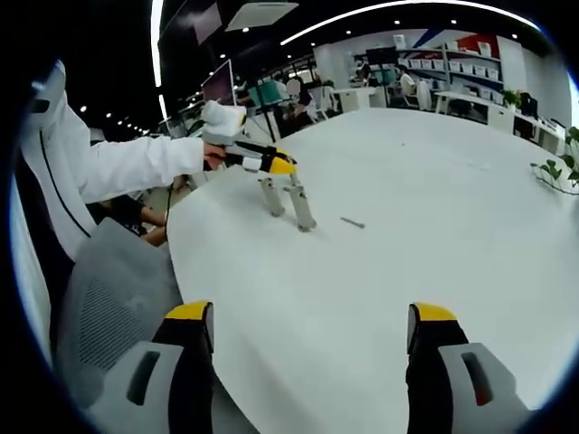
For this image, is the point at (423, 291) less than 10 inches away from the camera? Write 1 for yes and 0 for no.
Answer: 1
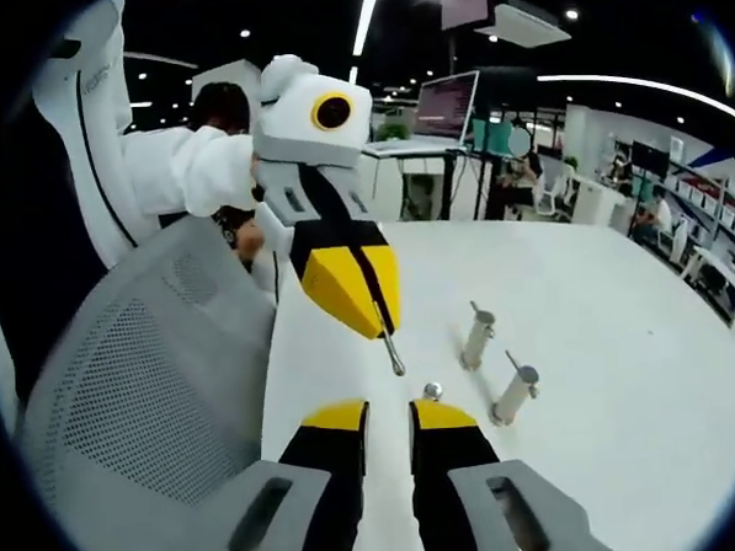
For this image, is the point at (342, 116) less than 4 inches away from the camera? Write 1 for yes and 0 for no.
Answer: 0
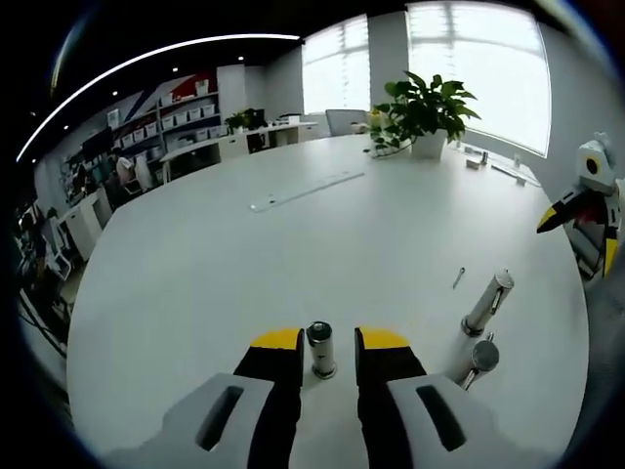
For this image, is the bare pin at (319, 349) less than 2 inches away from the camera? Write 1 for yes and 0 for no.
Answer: 0
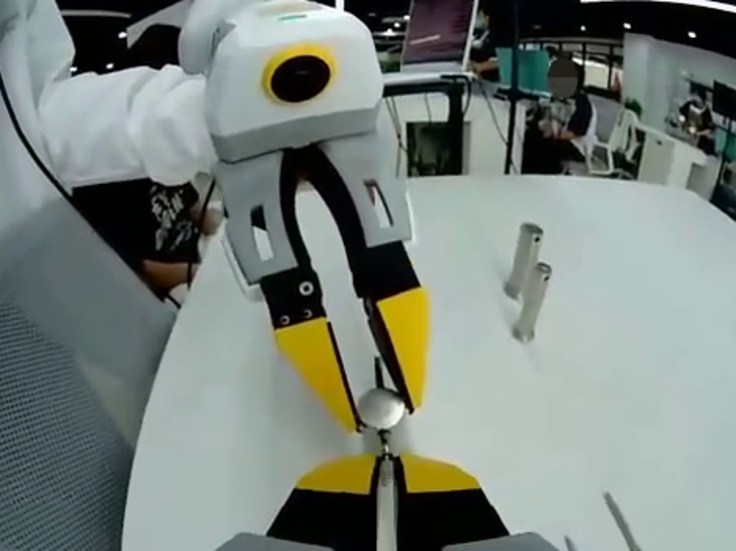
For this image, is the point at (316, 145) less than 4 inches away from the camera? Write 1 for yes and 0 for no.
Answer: 0
